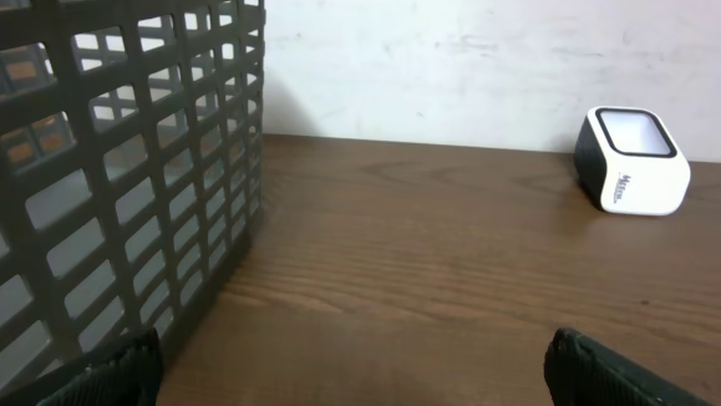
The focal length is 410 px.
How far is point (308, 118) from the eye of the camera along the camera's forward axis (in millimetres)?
615

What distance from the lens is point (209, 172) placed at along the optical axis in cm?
25.7

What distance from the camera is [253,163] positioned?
33.0cm

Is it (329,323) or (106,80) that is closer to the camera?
(106,80)

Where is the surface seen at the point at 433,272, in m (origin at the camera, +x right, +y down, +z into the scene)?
(0.067, 0.063, 0.372)

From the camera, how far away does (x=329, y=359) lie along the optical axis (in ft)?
0.950

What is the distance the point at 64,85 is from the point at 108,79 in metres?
0.021

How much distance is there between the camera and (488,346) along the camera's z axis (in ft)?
0.993

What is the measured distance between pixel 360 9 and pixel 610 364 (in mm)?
537

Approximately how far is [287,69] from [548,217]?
39.7 cm

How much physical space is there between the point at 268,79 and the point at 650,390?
59.2 cm

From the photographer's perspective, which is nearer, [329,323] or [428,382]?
[428,382]

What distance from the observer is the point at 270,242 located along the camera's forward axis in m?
0.404

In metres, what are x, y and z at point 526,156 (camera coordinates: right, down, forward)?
(0.240, -0.068, 0.591)

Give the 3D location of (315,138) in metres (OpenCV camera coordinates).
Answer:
(-0.069, -0.099, 0.624)

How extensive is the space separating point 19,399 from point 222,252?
25.5 centimetres

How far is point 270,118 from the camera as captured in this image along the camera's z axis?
62.1cm

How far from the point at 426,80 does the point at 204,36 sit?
0.404m

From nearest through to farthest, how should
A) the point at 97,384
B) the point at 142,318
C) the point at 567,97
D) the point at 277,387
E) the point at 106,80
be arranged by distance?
1. the point at 97,384
2. the point at 106,80
3. the point at 142,318
4. the point at 277,387
5. the point at 567,97

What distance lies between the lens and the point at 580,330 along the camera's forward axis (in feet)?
1.043

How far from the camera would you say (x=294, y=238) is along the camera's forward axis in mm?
411

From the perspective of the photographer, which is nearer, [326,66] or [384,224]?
[384,224]

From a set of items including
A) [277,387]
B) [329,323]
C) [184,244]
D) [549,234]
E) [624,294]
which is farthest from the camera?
[549,234]
